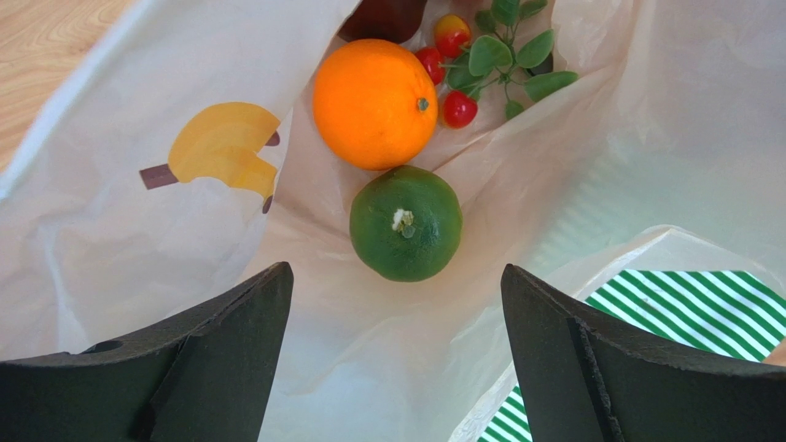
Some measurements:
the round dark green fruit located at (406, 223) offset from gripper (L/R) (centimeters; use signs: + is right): +0.5
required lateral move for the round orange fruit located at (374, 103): left
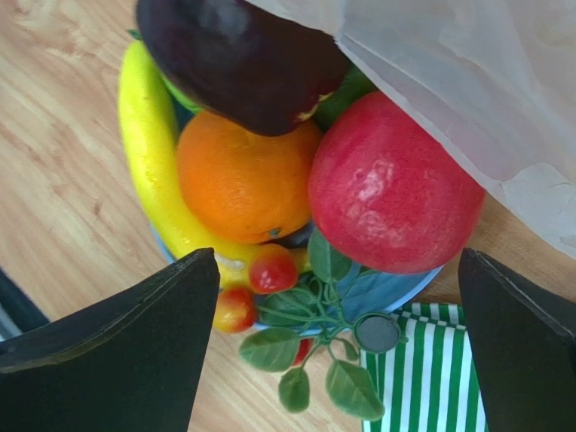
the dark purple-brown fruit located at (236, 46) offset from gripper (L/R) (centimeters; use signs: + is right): -3.5
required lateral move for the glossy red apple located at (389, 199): right
